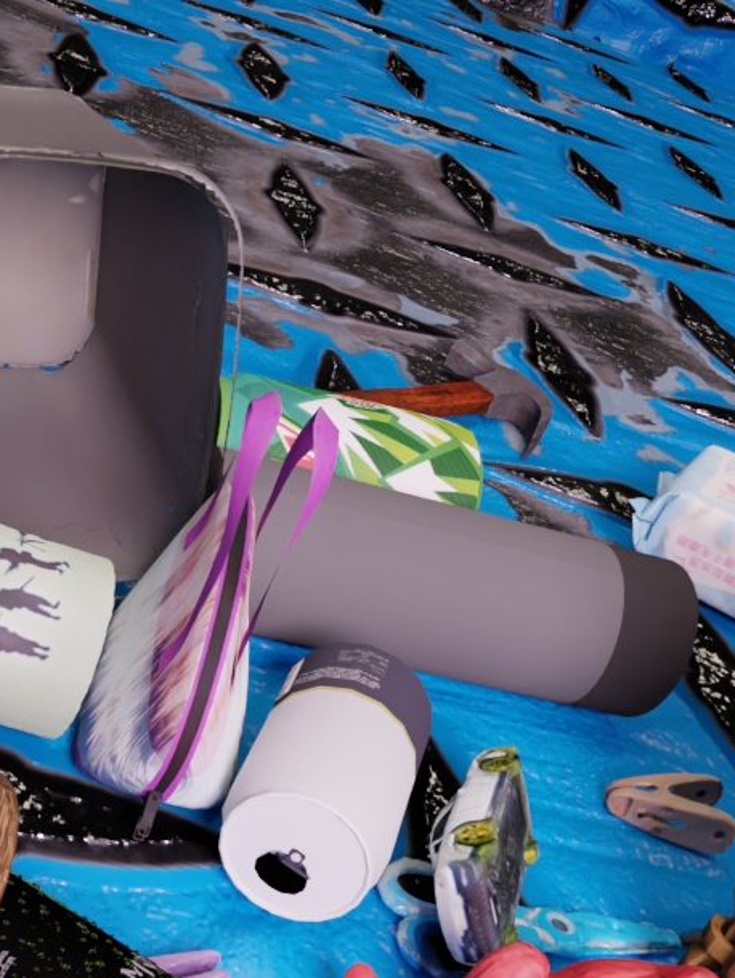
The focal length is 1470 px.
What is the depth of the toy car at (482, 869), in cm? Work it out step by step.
Edge pixels: (472, 760), (494, 951)
Physical size across the line of sight ≈ 7.5 cm
Size in pixels = sqrt((494 - 472)^2 + (951 - 760)^2) = 192 px
Depth = focal length * physical size / size in pixels = 1470 * 7.5 / 192 = 57.4 cm
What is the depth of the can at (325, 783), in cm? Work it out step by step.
Edge pixels: (393, 656), (265, 911)
Physical size across the line of sight ≈ 11.2 cm
Size in pixels = sqrt((393 - 265)^2 + (911 - 656)^2) = 285 px
Depth = focal length * physical size / size in pixels = 1470 * 11.2 / 285 = 57.8 cm
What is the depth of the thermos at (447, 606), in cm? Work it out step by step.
Edge pixels: (255, 547), (691, 647)
Physical size across the line of sight ≈ 21.5 cm
Size in pixels = sqrt((691 - 255)^2 + (647 - 547)^2) = 447 px
Depth = focal length * physical size / size in pixels = 1470 * 21.5 / 447 = 70.7 cm
